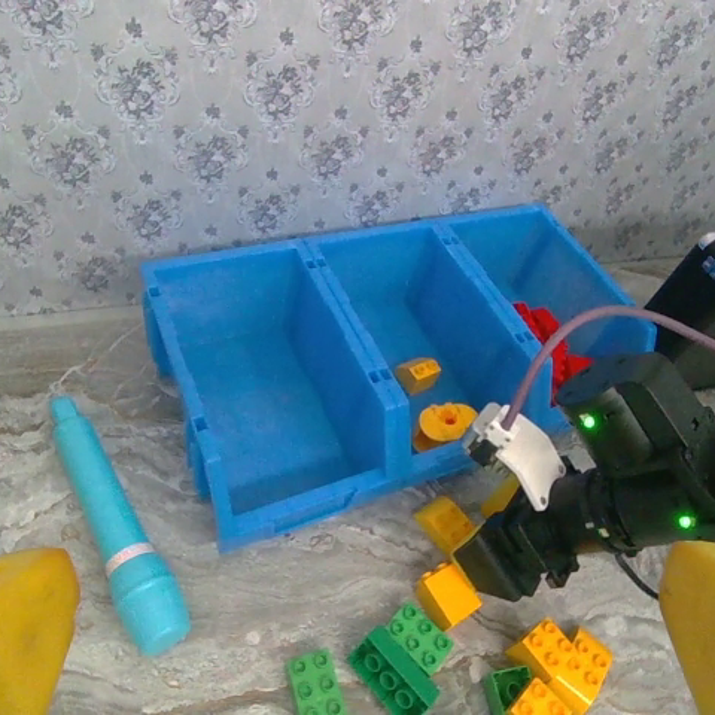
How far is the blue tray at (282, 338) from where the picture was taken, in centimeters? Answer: 61.8 centimeters
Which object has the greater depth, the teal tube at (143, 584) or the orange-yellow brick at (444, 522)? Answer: the orange-yellow brick
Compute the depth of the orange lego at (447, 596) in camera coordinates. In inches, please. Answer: 17.9 inches
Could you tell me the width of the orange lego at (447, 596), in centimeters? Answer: 4.2 centimeters
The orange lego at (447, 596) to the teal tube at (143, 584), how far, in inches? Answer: 8.9 inches
